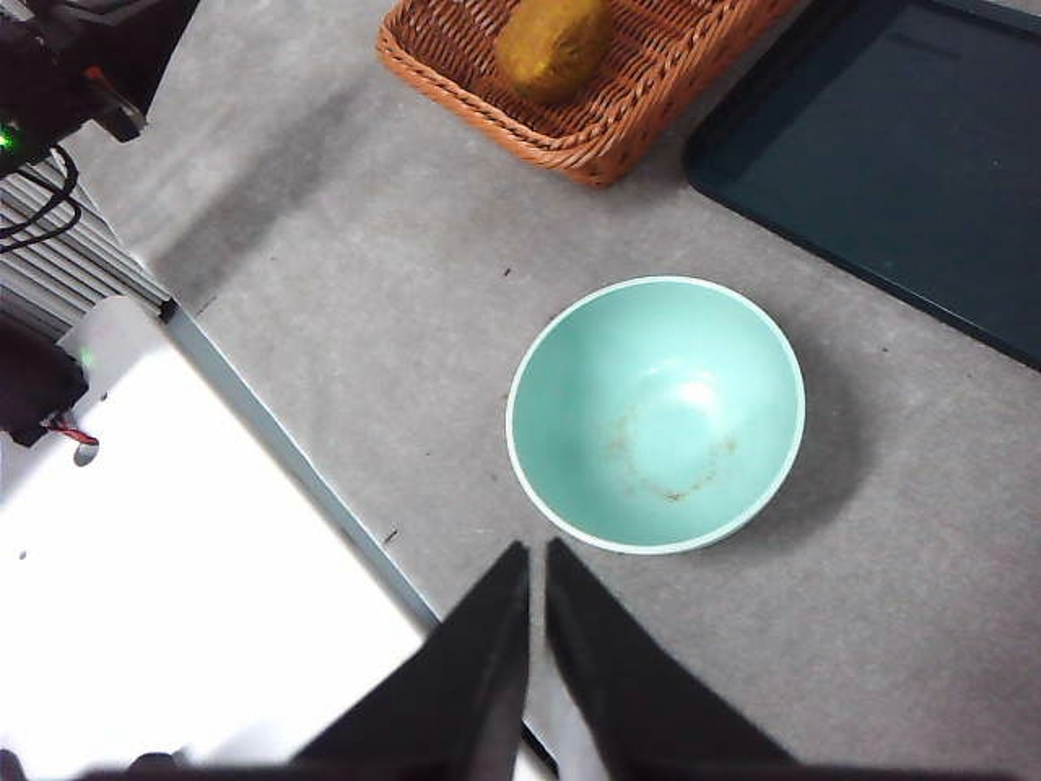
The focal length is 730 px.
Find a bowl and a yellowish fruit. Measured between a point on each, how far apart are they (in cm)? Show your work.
Bowl: at (657, 417), depth ≈ 34.7 cm
Yellowish fruit: at (555, 44), depth ≈ 40.9 cm
Difference across the image ≈ 21.0 cm
Depth difference = 40.9 − 34.7 = 6.2 cm
Distance = √(difference across the image² + depth difference²) = √(21.0² + 6.2²) = 21.9 cm
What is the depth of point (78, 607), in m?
0.42
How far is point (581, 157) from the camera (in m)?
0.35
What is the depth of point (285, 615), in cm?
37.2
